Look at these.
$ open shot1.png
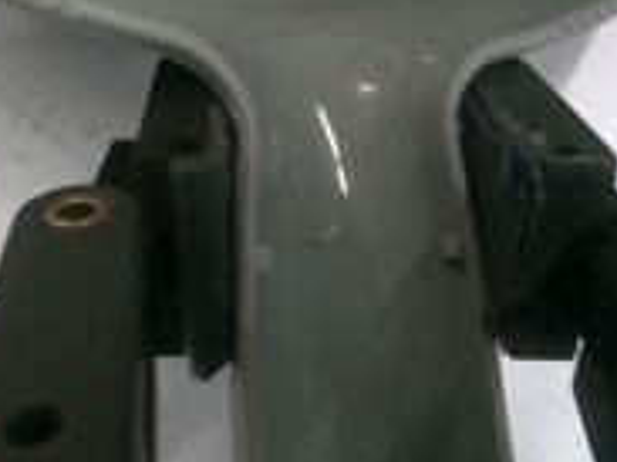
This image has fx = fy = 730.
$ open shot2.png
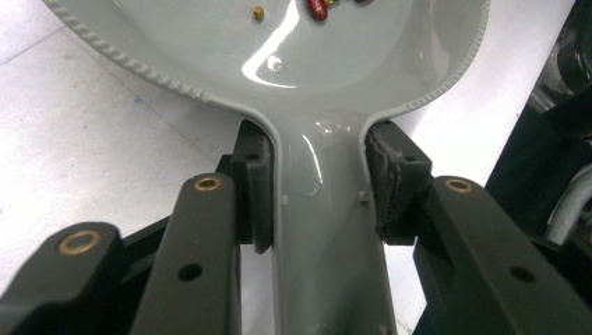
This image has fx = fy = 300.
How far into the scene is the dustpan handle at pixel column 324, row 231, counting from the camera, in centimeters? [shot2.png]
8.2 cm
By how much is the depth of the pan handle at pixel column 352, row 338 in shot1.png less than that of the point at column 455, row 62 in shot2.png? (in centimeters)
2.0 cm
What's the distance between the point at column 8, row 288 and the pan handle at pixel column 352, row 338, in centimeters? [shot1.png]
3.9 cm
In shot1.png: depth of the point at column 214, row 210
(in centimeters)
7.9 cm
